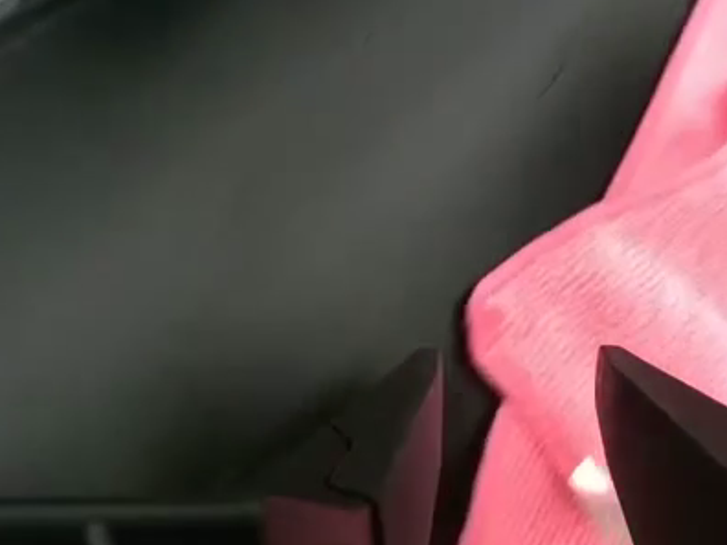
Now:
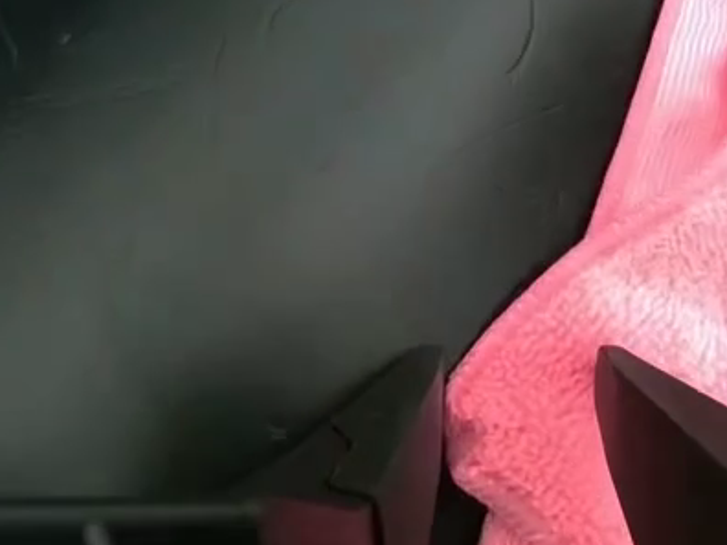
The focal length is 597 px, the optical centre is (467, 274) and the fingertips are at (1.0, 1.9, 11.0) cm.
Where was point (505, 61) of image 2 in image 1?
[537, 86]
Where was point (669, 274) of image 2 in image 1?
[659, 242]
